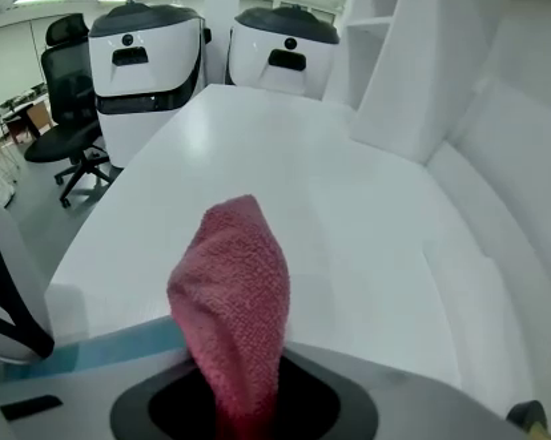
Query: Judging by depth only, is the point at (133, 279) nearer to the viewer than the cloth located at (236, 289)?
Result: no
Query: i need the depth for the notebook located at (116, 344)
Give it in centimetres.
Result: 9.3 centimeters
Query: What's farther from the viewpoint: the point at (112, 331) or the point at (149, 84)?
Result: the point at (149, 84)
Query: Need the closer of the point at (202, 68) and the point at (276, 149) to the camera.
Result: the point at (276, 149)
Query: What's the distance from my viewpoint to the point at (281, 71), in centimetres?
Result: 87.7 centimeters
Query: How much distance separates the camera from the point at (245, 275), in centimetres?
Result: 8.5 centimeters
